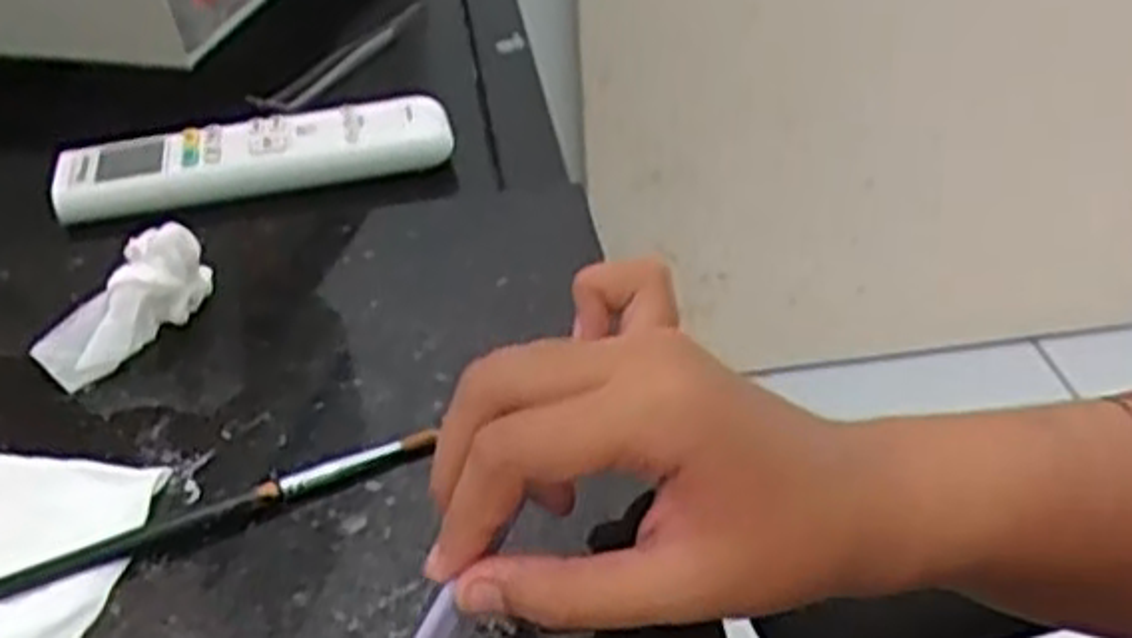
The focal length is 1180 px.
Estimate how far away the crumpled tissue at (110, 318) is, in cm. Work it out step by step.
Edge pixels: (196, 236), (59, 385)
Actual size across the view: about 7.2 cm
Apparent size = sqrt((196 - 59)^2 + (385 - 236)^2) = 202 px
Depth = focal length * actual size / apparent size = 1180 * 7.2 / 202 = 42.1 cm
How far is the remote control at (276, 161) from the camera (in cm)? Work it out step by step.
Edge pixels: (51, 189), (451, 126)
Actual size across the view: about 18.8 cm
Apparent size = sqrt((451 - 51)^2 + (189 - 126)^2) = 405 px
Depth = focal length * actual size / apparent size = 1180 * 18.8 / 405 = 54.8 cm
